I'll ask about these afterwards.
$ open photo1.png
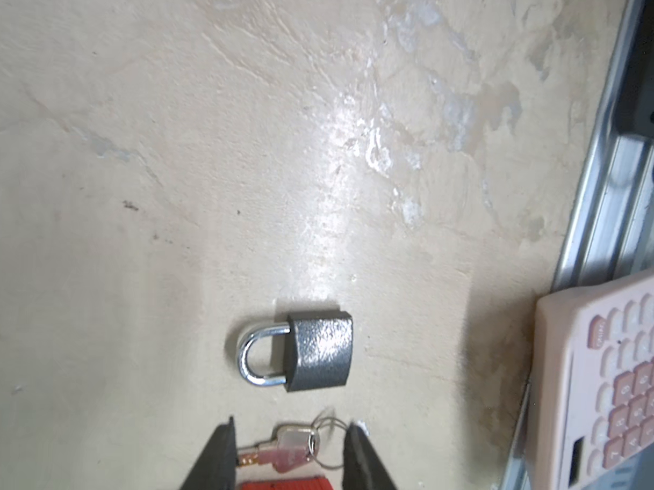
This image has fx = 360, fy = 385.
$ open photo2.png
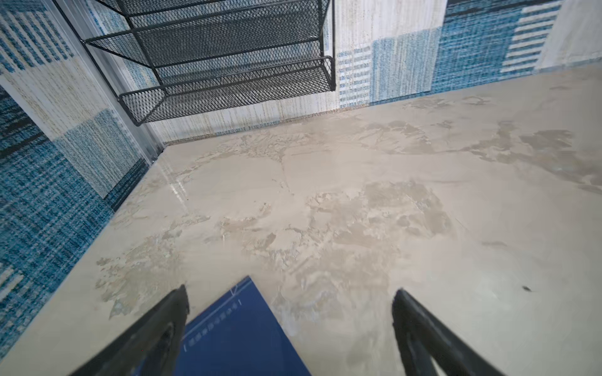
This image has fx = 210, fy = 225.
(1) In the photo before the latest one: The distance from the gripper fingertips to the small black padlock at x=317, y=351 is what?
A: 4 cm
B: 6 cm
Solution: B
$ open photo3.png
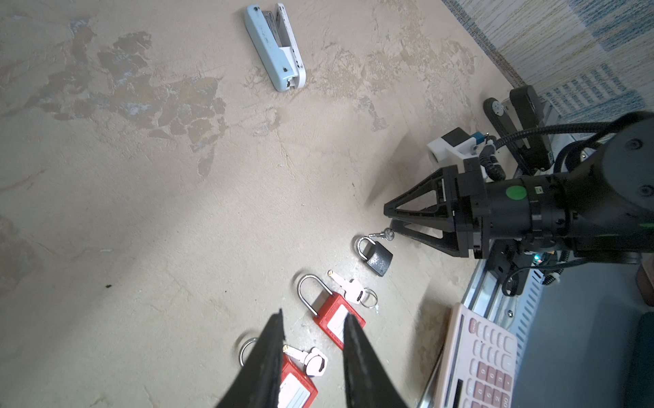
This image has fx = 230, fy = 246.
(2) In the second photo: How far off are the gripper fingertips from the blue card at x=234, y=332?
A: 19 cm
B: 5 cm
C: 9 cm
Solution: C
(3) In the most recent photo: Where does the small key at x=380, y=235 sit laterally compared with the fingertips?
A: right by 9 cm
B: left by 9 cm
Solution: A
